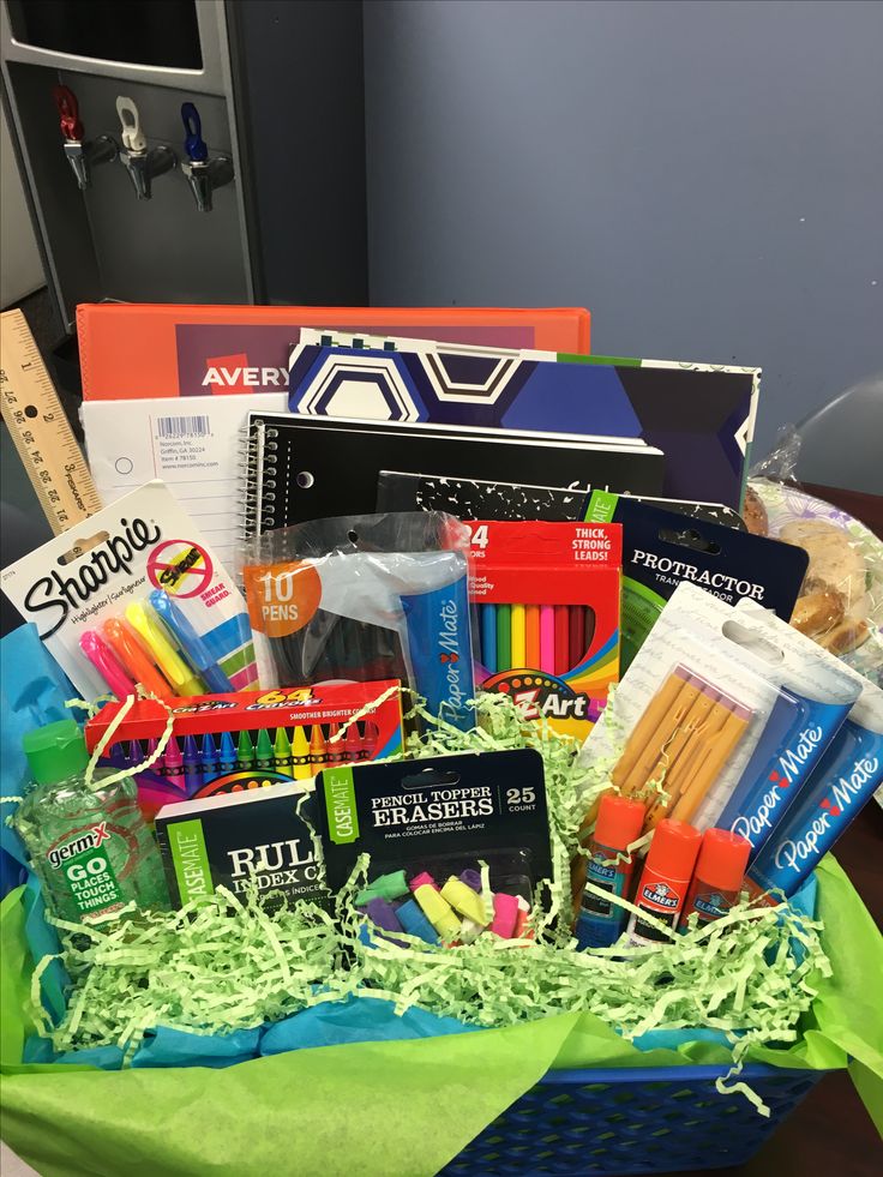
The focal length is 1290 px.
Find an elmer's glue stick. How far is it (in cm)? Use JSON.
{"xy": [608, 870], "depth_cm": 55.0}
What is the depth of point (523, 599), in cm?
63.3
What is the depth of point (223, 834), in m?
0.551
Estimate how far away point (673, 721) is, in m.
0.574
